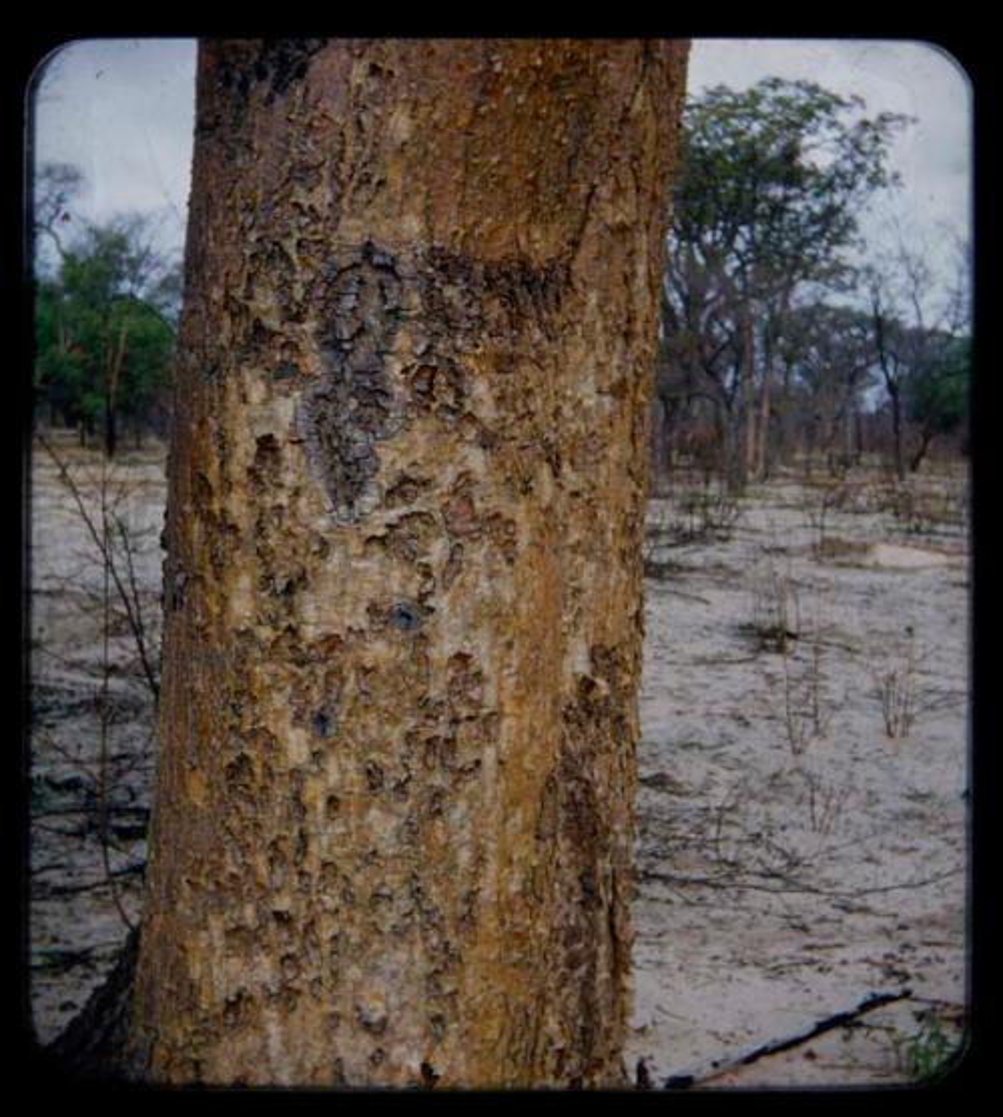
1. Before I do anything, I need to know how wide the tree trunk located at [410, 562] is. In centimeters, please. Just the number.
57.3
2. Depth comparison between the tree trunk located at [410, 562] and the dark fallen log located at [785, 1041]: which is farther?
dark fallen log
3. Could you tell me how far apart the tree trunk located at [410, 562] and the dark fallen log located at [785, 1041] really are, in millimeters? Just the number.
1527
